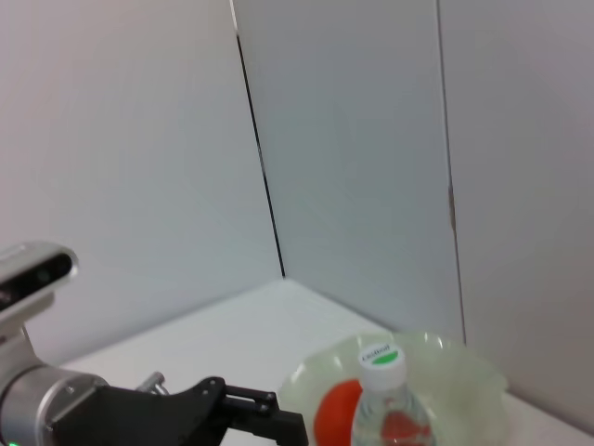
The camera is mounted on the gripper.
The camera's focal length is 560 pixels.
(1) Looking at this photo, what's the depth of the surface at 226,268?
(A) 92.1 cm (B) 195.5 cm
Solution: A
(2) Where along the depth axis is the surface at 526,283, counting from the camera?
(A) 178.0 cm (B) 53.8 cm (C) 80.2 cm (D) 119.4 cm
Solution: B
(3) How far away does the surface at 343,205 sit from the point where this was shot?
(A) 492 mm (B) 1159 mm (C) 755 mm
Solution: C
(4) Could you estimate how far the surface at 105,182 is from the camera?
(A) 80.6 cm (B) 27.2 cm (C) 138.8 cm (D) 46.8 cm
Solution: A
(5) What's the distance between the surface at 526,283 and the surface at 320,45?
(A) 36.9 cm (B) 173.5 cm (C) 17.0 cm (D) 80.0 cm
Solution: A
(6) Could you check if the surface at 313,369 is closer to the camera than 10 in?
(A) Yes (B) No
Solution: B
